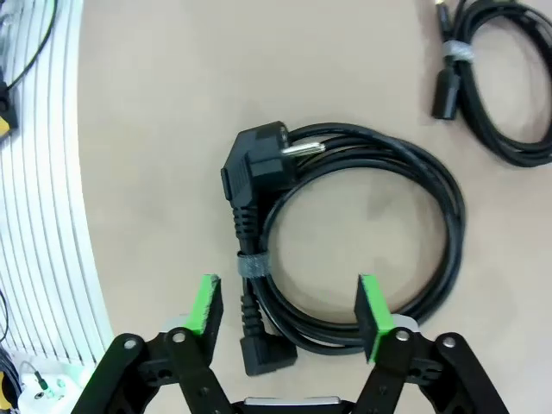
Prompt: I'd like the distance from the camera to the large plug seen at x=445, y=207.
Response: roughly 17.6 cm

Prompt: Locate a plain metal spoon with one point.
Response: no plain metal spoon visible

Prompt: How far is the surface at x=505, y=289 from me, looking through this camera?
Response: roughly 19.9 cm

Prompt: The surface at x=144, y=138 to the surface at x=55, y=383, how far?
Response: roughly 46.7 cm

